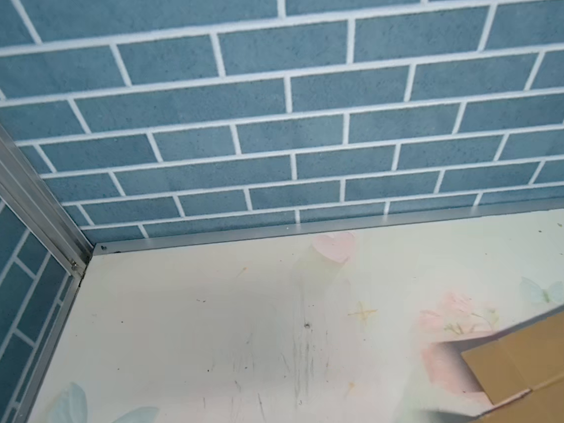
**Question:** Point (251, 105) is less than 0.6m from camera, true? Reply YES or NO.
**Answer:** YES.

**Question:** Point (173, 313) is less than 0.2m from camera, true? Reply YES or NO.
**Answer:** NO.

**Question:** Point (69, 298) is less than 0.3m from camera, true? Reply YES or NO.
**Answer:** NO.

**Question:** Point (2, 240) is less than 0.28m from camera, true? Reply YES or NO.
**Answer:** NO.

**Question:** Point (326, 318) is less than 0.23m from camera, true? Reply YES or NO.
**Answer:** NO.

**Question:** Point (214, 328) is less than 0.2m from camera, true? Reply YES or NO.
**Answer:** NO.

